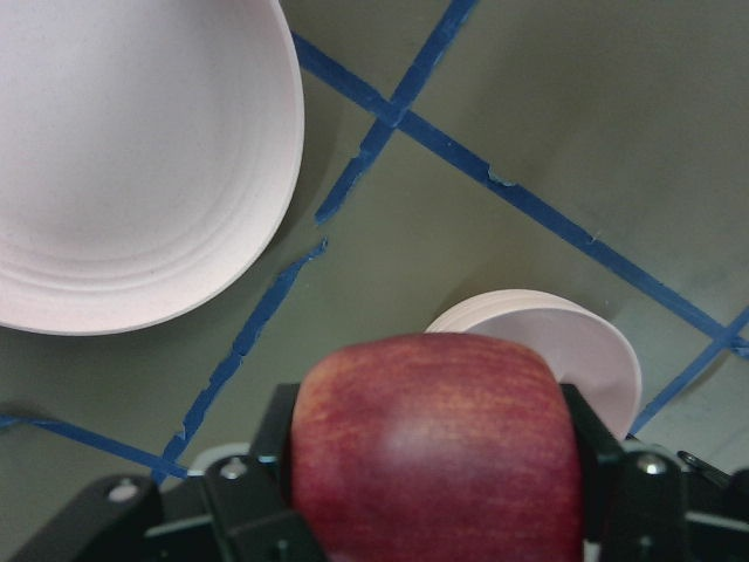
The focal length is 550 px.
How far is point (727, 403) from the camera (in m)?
0.352
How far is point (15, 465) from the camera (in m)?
0.307
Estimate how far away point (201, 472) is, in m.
0.107
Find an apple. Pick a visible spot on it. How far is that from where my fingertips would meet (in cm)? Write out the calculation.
Where the fingertips would meet: pixel (423, 412), depth ≈ 15.9 cm
Apple: pixel (435, 451), depth ≈ 11.9 cm
Ahead = object depth - fingertip depth = 11.9 - 15.9 = -4.0 cm
Right of the fingertips ≈ 0.0 cm
Down from the fingertips ≈ -0.1 cm
Total distance = √(ahead² + right² + down²) = √((-4.0)² + 0.0² + (-0.1)²) = 4.0 cm
